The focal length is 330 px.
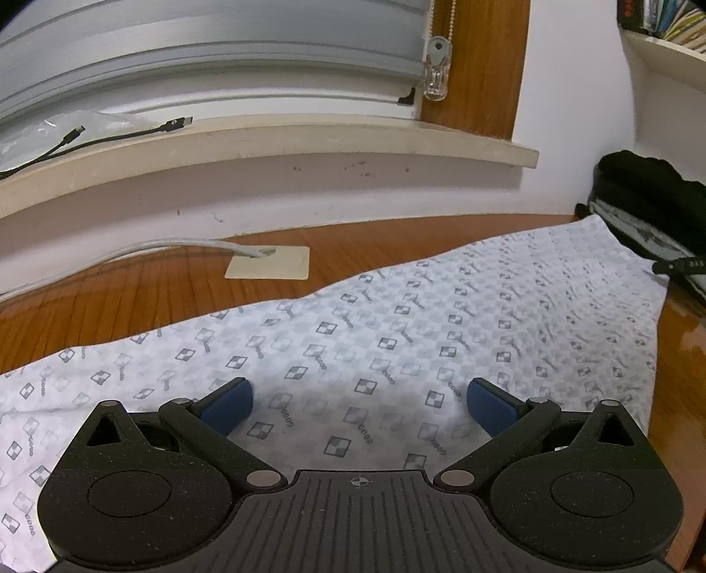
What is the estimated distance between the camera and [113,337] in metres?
0.17

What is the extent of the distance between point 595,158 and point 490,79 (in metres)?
0.38

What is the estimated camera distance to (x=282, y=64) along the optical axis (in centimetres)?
28.4

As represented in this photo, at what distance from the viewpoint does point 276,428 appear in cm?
12.7

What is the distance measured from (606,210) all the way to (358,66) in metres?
0.57

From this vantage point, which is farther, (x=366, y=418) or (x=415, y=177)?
(x=415, y=177)

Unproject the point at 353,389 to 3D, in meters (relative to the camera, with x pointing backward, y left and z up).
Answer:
(-0.149, 0.003, -0.041)

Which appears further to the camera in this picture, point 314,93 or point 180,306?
point 314,93

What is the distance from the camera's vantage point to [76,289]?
0.21 metres

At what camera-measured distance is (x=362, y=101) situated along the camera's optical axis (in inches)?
14.42

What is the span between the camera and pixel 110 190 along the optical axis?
0.21 m

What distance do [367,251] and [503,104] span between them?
263 millimetres

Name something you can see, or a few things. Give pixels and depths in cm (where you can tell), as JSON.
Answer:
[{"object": "window sill", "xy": [264, 141]}, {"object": "white cable", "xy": [229, 247]}, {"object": "wooden table", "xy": [132, 300], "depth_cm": 20.6}]

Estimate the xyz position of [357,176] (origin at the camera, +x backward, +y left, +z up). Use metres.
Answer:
(-0.326, 0.003, 0.128)

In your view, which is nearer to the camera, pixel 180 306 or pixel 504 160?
pixel 180 306

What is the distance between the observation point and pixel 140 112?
0.813ft

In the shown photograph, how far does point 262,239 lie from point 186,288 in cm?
9.7

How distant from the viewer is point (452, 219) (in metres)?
0.40
